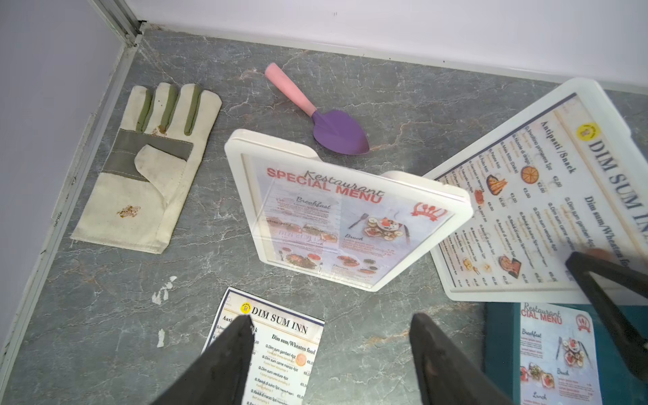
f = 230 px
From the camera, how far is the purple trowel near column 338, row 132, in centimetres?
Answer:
38.5 cm from the camera.
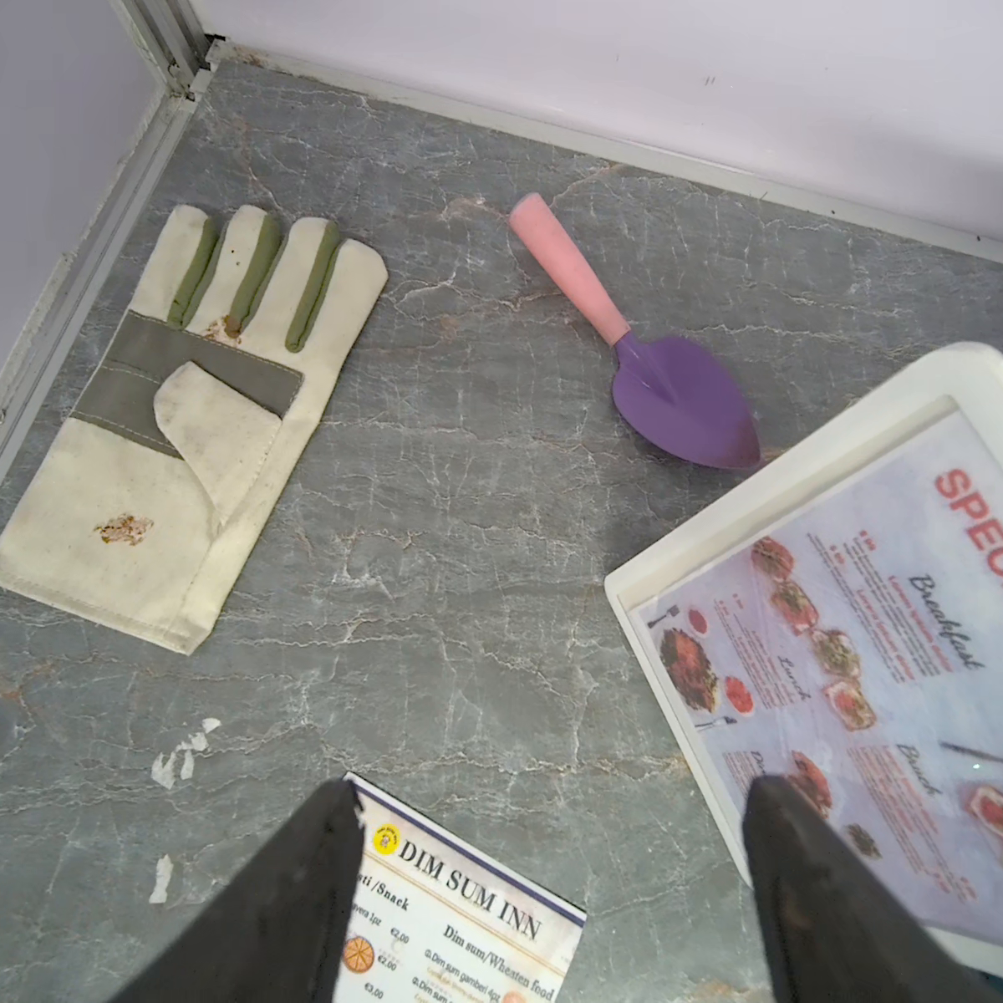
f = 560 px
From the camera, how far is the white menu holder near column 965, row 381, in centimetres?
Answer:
15.9 cm from the camera.
